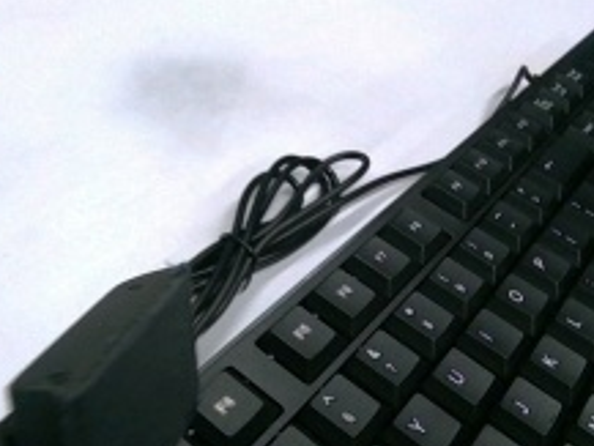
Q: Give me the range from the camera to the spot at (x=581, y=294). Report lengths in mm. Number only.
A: 181
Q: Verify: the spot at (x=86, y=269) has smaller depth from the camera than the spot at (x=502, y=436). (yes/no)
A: No
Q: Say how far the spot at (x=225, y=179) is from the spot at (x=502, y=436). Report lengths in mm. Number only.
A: 145
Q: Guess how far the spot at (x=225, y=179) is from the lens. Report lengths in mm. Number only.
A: 241
